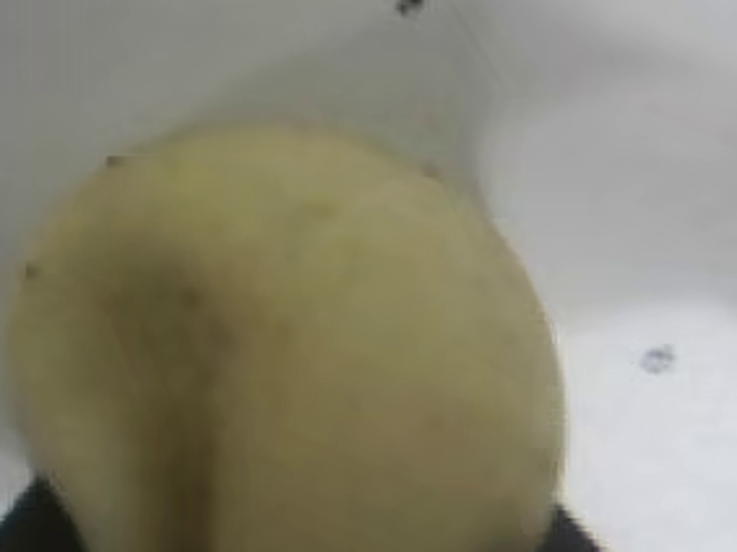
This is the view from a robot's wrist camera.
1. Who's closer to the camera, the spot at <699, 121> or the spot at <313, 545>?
The spot at <313, 545>
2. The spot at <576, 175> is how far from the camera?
120 mm
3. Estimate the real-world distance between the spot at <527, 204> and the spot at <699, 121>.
17 mm
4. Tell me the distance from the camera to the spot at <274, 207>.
100 mm
